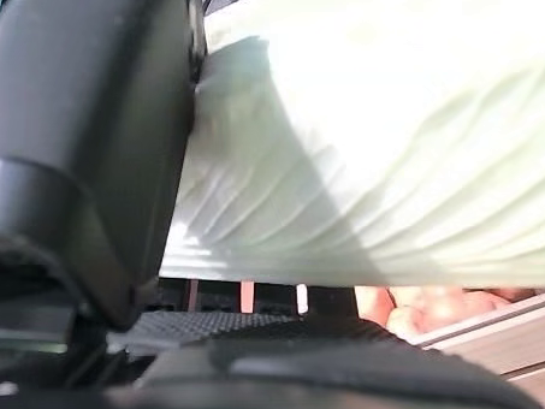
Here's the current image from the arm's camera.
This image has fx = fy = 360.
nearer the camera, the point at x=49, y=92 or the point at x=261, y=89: the point at x=49, y=92
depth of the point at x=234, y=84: 9 centimeters
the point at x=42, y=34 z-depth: 6 centimeters
